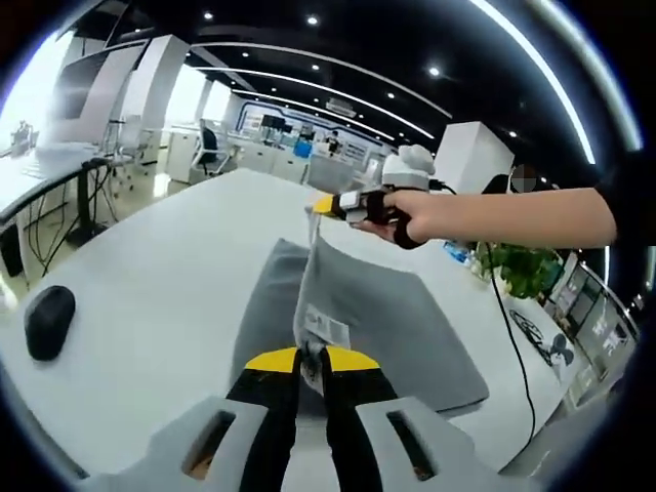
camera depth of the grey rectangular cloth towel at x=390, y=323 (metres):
0.32
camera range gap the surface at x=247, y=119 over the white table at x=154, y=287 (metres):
5.12
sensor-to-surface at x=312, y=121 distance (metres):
5.29
